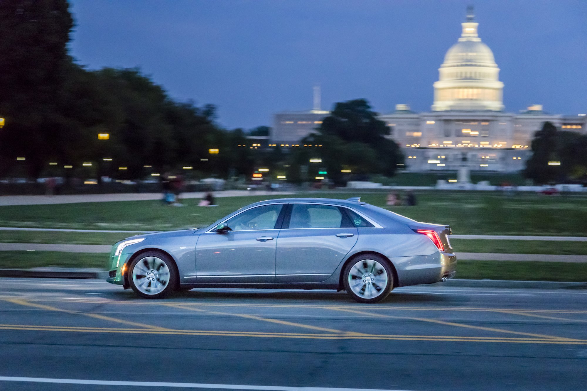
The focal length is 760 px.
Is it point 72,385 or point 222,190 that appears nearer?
point 72,385

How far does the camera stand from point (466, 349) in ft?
24.3

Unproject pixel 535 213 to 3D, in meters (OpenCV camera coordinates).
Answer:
(11.95, 0.88, 37.38)

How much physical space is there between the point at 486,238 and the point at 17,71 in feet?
107

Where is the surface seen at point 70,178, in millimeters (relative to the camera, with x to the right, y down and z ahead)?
(-19800, -1486, 67312)

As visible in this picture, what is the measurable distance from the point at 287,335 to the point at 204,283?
272 cm

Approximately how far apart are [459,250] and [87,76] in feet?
133

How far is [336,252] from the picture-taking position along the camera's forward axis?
10.3 meters

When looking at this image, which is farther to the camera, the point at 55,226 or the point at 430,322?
the point at 55,226

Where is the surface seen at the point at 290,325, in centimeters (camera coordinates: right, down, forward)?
(-4, 149, 868)

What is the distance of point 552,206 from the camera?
44188mm

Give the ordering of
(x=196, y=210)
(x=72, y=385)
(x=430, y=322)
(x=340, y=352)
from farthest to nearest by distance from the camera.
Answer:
(x=196, y=210)
(x=430, y=322)
(x=340, y=352)
(x=72, y=385)

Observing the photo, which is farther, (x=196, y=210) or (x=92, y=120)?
(x=92, y=120)

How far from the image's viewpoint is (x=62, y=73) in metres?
47.5

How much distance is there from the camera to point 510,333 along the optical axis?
8195 mm

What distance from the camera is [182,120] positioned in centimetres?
7112

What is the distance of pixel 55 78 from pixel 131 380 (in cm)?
4419

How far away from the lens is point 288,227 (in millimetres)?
10508

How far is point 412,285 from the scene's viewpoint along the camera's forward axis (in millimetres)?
10438

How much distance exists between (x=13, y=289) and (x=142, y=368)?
6248 mm

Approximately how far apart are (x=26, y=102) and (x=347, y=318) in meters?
40.7

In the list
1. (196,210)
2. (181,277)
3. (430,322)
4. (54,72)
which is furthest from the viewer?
(54,72)

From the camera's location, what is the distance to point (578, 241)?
22.4 meters
